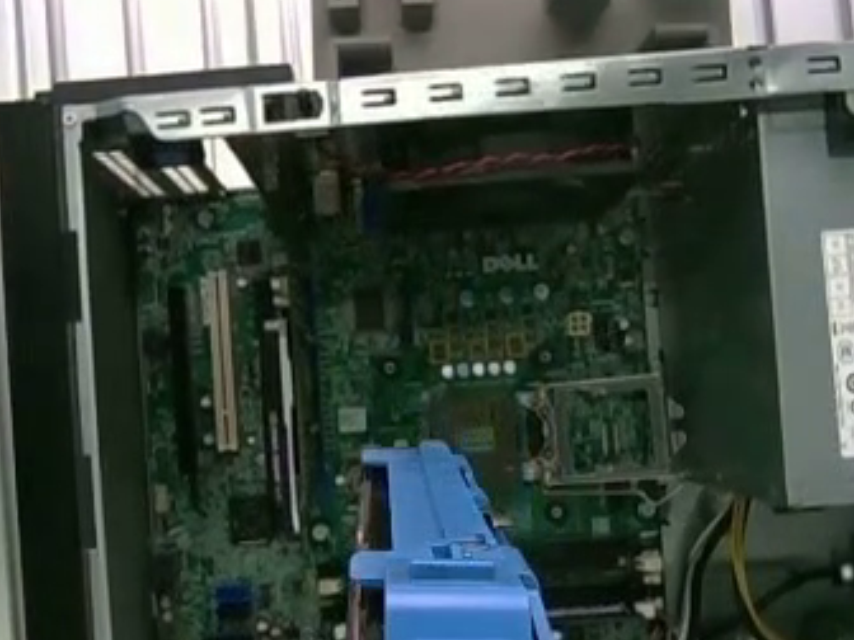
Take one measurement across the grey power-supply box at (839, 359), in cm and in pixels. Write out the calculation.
Actual size ~ 13.7 cm
Opposite edges: (822, 101), (849, 502)
Size in the image = sqrt((849 - 822)**2 + (502 - 101)**2) = 402 px
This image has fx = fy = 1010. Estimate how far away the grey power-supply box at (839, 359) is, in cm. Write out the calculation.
Distance from the camera = focal length * actual size / size in the image = 1010 * 13.7 / 402 = 34.4 cm
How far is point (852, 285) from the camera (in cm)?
34.3
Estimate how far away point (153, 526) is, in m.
0.487
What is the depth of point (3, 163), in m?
0.333
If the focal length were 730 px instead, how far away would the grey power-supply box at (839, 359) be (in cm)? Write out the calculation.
Distance from the camera = focal length * actual size / size in the image = 730 * 13.7 / 402 = 24.9 cm
